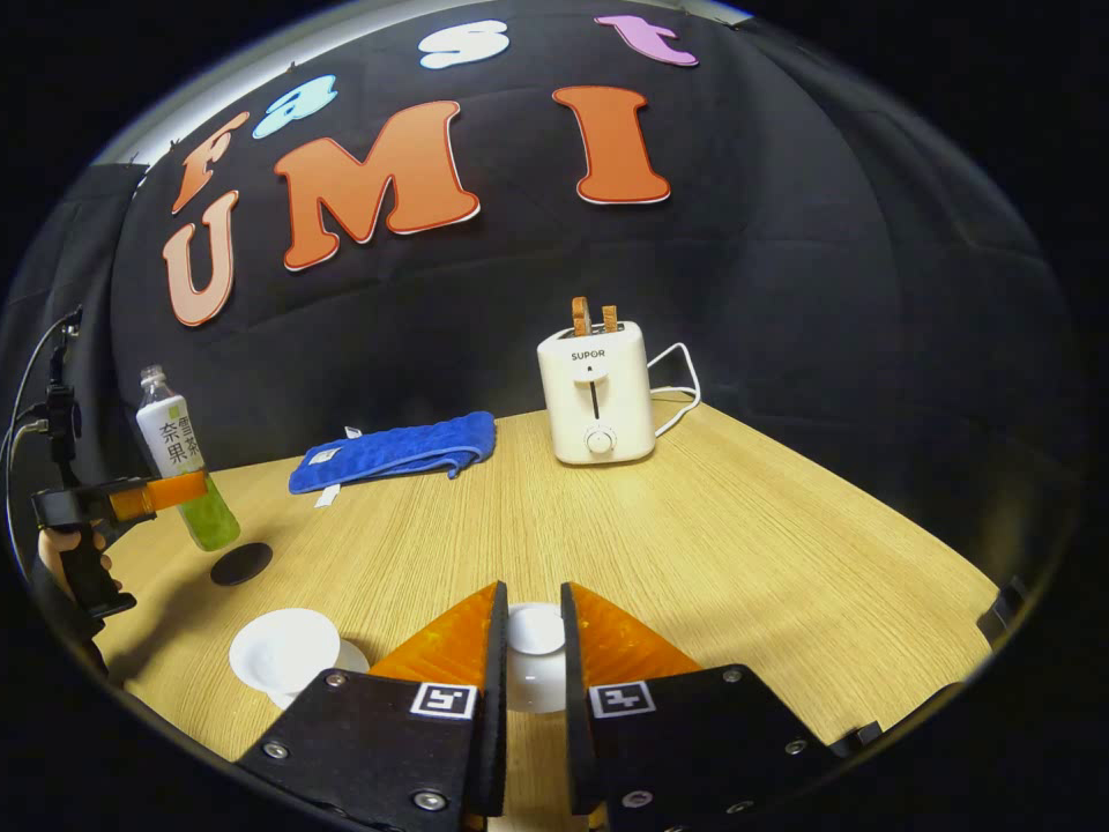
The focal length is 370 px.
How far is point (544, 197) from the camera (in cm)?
48.9
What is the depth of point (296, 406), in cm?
63.9
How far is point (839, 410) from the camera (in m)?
0.476
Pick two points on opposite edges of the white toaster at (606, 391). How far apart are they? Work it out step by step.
True span ≈ 12.0 cm
Edges: (545, 401), (649, 384)
Span in pixels = √((649 − 545)² + (401 − 384)²) = 105 px
